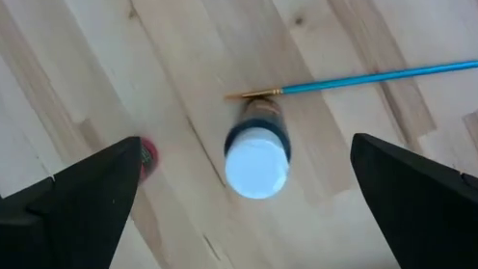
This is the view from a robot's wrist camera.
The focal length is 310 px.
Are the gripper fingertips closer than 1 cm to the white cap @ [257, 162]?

nope

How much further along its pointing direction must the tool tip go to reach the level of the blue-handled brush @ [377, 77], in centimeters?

The blue-handled brush @ [377, 77] is 10.8 cm ahead.

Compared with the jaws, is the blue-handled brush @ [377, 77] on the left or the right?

I'd say right.

